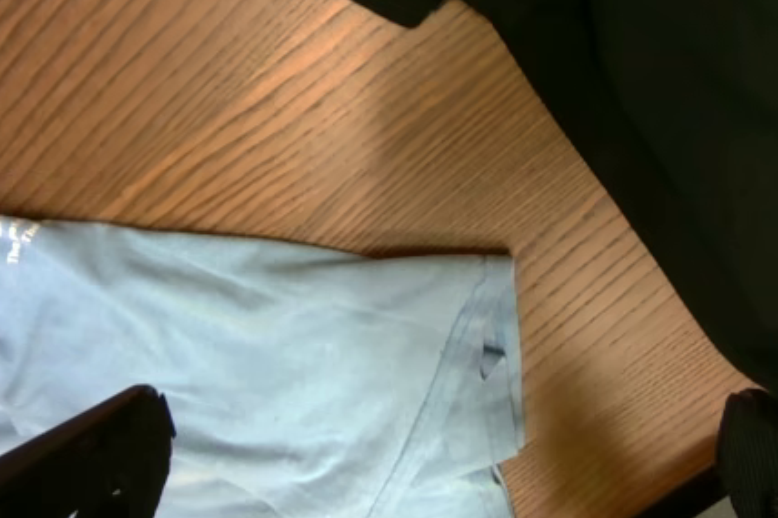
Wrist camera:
Question: What is the Euclidean distance from the gripper fingertips to the dark cloth near (766, 29)? No need to be exact.
Answer: 29 centimetres

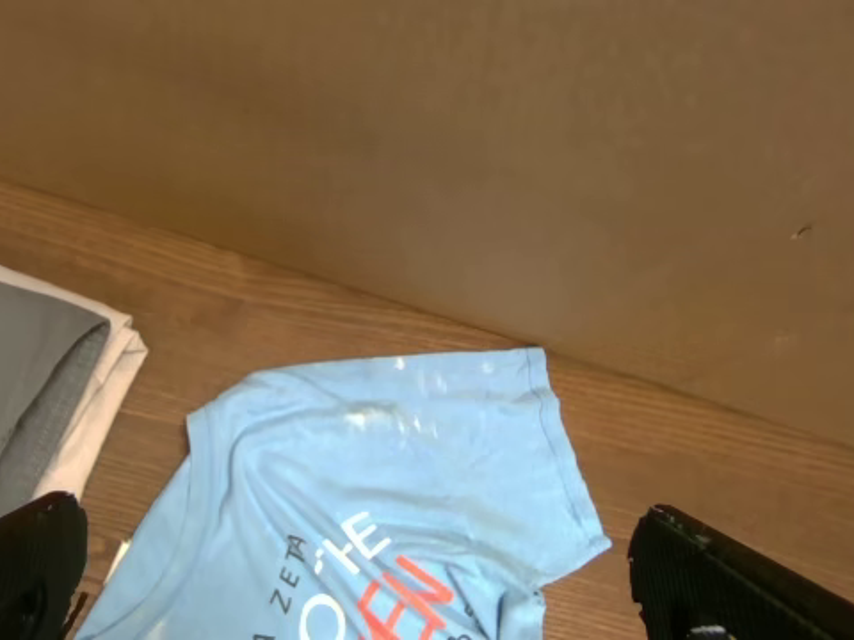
Question: What is the Euclidean distance from the gripper fingertips to the T-shirt near (374, 514)? No need to be exact.
Answer: 37 centimetres

